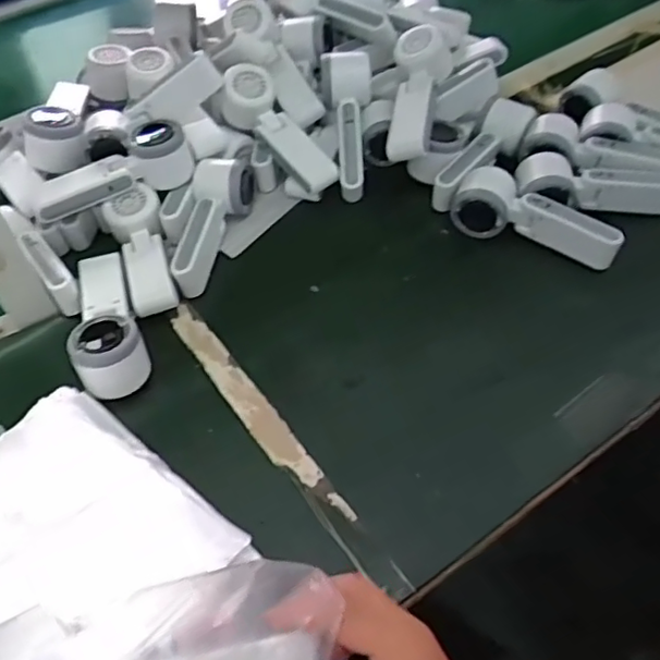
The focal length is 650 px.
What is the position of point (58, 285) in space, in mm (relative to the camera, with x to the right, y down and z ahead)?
(-251, -41, 604)

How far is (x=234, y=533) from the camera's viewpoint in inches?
18.04

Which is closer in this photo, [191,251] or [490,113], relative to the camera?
[191,251]

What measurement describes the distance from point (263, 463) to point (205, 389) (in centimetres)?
9.1

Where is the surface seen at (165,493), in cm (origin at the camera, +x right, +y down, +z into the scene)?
(-12.0, 11.9, 47.5)

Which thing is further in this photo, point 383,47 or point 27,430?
point 383,47

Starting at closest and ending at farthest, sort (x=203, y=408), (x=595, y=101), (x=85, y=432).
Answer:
1. (x=85, y=432)
2. (x=203, y=408)
3. (x=595, y=101)

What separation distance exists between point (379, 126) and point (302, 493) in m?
0.41

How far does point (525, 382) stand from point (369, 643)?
24.03 inches

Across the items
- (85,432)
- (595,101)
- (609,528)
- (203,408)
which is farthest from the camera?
(609,528)

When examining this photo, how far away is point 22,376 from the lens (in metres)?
0.59

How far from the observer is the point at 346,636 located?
1.112 ft

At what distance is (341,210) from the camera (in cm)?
75.1

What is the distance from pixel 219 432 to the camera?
55.8cm

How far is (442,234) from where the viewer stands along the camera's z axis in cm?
69.9

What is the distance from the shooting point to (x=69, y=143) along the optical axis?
68.9cm

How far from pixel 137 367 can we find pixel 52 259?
0.513 feet

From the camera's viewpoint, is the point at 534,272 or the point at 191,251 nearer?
the point at 191,251

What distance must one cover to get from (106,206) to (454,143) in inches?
14.59

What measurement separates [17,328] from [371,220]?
386mm

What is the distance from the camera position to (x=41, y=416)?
51.9cm

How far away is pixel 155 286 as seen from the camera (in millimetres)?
616

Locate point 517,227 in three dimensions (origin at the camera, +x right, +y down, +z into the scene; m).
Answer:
(0.196, -0.107, 0.681)
